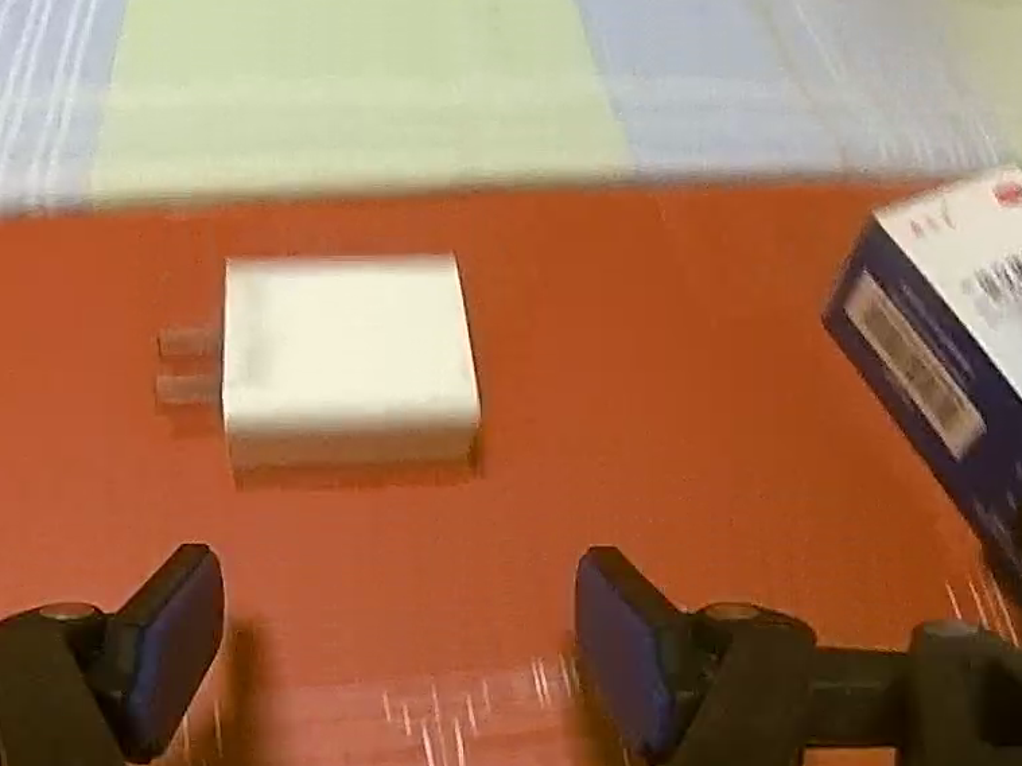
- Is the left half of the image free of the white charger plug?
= no
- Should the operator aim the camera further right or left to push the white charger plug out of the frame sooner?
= right
